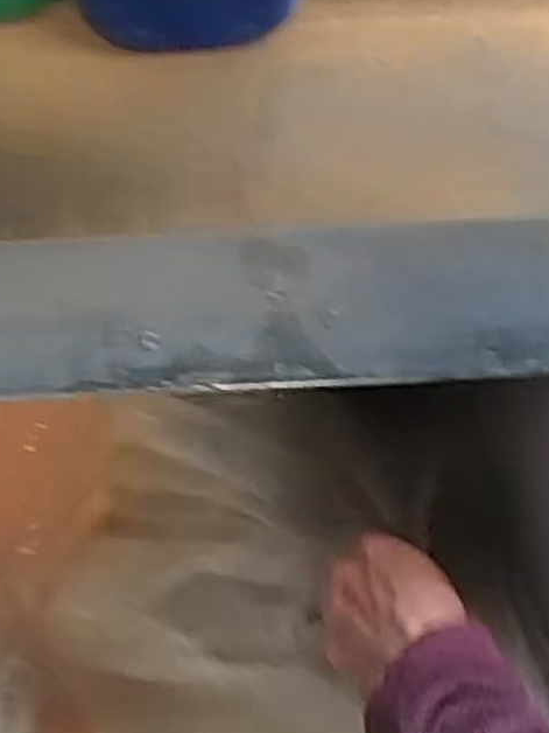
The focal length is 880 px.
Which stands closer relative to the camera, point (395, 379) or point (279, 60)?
point (395, 379)

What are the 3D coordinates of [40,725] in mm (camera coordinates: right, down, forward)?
(-178, 267, 702)

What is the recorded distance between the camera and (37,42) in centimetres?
111.0

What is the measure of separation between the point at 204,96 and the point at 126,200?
0.589 feet

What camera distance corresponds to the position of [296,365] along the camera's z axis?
417 millimetres

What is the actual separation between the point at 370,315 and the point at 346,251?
0.03m

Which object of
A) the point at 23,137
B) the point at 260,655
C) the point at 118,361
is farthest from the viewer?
the point at 23,137

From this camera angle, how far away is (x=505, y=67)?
3.974 feet

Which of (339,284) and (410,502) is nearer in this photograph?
(339,284)

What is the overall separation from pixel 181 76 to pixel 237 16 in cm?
17.6

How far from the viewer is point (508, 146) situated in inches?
48.70

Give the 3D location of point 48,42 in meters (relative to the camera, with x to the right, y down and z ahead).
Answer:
(-0.301, -0.430, 1.112)

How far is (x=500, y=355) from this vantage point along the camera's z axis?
0.42 meters

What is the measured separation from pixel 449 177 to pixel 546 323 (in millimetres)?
868

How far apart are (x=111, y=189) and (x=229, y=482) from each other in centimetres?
65.7

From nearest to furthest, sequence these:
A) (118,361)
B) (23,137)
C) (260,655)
(118,361) → (260,655) → (23,137)

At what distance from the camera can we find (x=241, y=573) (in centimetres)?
60.2

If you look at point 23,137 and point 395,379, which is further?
point 23,137

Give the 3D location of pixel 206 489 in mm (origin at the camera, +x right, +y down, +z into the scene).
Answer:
(-50, 87, 654)

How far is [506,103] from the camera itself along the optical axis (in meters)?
1.22

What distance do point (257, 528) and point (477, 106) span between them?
823mm

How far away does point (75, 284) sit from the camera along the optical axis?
0.40 metres

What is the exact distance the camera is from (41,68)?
1130 millimetres
